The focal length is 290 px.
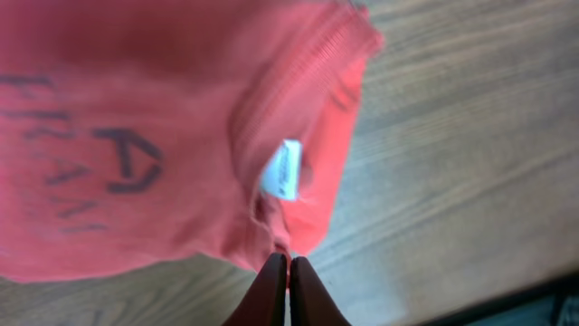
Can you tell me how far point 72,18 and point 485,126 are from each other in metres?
0.268

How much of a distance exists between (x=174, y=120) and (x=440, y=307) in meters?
0.375

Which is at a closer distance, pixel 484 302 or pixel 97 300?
pixel 97 300

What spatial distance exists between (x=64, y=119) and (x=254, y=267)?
0.133 metres

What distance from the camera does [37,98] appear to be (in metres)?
0.120

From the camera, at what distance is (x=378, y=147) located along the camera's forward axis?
226 mm

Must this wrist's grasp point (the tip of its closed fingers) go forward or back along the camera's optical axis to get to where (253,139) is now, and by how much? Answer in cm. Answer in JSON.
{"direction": "forward", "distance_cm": 4.3}

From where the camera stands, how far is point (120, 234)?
165mm

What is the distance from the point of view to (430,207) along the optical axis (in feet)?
0.877

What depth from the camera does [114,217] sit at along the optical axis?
0.158 meters

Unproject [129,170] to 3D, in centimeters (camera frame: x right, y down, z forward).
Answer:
(-8.1, 0.3, 14.6)

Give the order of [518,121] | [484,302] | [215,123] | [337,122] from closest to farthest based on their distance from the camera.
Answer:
[215,123], [337,122], [518,121], [484,302]

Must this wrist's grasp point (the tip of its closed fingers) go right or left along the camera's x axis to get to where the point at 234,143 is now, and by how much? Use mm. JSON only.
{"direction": "left", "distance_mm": 27}

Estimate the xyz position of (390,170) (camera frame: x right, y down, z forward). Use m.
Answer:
(0.081, 0.006, 0.238)

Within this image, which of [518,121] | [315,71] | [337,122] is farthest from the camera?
[518,121]

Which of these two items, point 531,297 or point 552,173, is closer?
point 552,173

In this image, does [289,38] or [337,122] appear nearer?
[289,38]

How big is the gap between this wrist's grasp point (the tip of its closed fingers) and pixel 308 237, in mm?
114

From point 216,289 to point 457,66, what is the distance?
27.2 centimetres

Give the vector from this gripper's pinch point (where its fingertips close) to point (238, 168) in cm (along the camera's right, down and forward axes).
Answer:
(-2.7, -3.1, 6.0)

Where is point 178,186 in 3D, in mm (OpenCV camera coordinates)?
(-61, 12, 159)

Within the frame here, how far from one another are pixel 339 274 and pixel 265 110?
0.720ft

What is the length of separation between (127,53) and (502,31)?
22.8 cm

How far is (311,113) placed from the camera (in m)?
0.134

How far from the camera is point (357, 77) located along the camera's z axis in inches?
6.80

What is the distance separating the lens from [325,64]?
0.120 metres

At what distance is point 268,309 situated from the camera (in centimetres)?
6.0
